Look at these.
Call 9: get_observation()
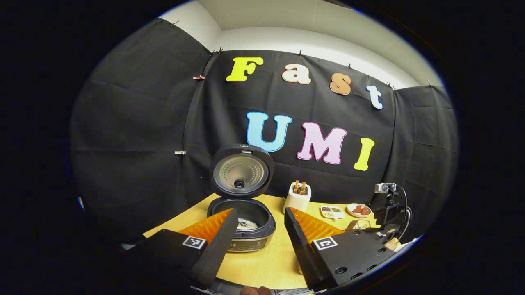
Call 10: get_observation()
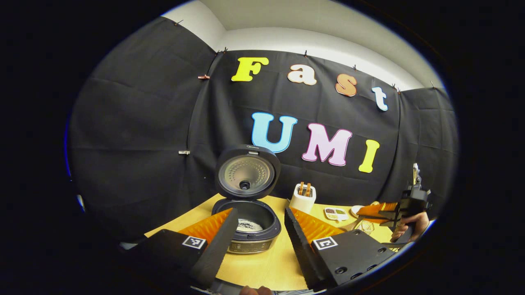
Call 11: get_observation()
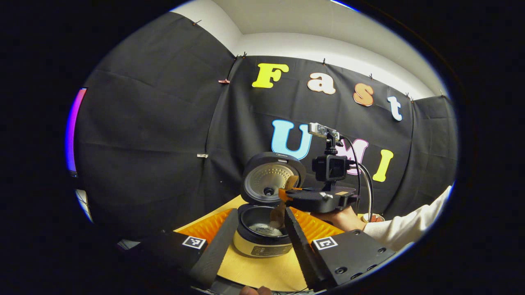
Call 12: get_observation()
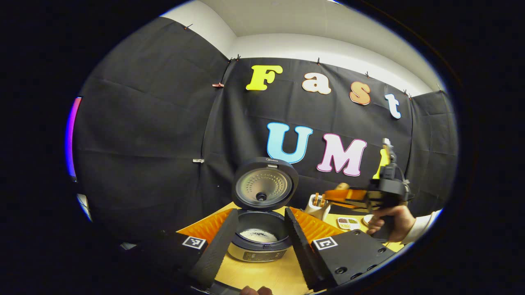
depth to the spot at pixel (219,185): 1021 millimetres
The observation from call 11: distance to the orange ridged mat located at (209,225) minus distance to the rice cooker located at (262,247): -175 millimetres
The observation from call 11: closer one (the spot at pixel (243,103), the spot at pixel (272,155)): The spot at pixel (272,155)
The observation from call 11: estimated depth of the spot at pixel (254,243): 279 millimetres
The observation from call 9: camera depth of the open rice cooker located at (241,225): 432 millimetres
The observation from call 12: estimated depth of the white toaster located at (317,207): 575 millimetres
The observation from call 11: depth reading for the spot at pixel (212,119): 1019 millimetres
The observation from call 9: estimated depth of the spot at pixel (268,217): 402 millimetres
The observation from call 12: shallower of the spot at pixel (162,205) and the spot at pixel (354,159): The spot at pixel (162,205)
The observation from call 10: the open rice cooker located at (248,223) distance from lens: 455 millimetres
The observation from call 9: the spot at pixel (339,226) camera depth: 510 millimetres
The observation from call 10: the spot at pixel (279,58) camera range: 902 millimetres
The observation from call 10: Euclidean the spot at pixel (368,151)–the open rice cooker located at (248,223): 1010 millimetres
